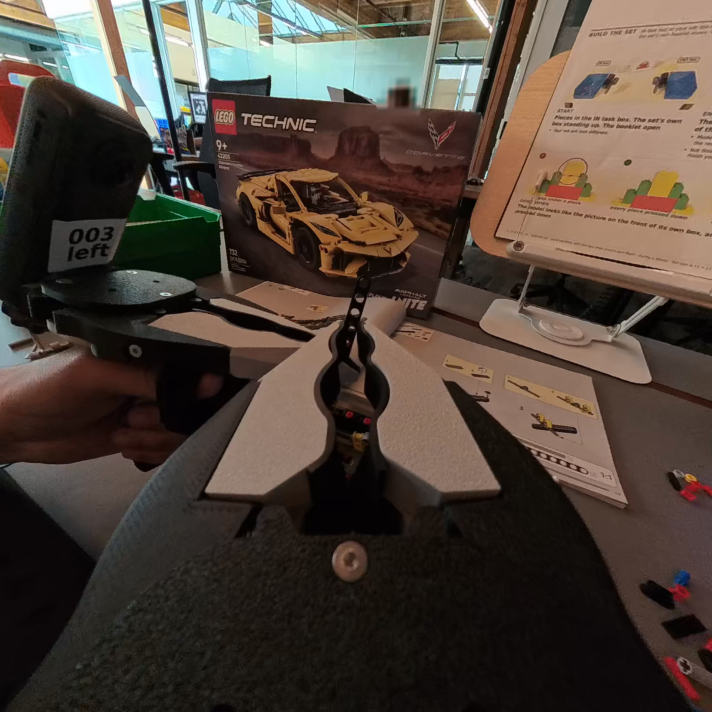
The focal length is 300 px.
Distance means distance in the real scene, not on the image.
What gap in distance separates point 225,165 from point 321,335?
1.607 ft

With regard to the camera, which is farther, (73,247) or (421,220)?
(421,220)

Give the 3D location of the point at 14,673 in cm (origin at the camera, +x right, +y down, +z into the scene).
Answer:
(-14.6, 13.6, 12.8)

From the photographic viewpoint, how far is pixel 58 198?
0.431 ft

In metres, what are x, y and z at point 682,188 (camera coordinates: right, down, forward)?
(0.342, -0.175, 0.313)

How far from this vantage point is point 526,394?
13.75 inches

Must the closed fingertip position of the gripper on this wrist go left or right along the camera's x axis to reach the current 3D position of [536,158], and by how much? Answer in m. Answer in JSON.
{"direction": "right", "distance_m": 0.226}

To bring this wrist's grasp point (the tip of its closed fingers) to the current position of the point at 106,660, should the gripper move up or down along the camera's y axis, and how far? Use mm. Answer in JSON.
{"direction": "down", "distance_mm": 56}

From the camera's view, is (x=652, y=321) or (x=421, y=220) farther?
(x=652, y=321)

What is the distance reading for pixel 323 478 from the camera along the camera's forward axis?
7.3cm

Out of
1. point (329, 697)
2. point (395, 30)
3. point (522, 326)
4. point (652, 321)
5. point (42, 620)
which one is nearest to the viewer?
point (329, 697)

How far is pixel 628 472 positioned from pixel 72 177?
0.439 metres

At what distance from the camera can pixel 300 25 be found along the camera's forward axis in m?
3.718

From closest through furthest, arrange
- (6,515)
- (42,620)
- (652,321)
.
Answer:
(42,620)
(6,515)
(652,321)

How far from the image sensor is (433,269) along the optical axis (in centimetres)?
43.6

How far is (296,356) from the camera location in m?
0.107

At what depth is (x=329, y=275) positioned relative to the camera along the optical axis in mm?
498

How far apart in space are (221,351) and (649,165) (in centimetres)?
47.0

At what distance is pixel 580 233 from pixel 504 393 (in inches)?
8.31

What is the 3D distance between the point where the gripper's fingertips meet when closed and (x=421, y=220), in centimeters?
32.2

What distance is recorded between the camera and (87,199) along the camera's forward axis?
5.59 inches

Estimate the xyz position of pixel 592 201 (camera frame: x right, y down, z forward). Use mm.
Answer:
(276, -181, 349)

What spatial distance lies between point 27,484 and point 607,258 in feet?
1.903

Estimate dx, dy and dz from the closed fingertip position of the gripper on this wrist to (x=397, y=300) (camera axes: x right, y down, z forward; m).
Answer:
(0.068, -0.074, 0.327)

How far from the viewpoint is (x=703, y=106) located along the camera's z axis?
30.1cm

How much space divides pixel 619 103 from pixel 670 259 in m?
0.183

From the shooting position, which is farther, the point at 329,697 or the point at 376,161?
the point at 376,161
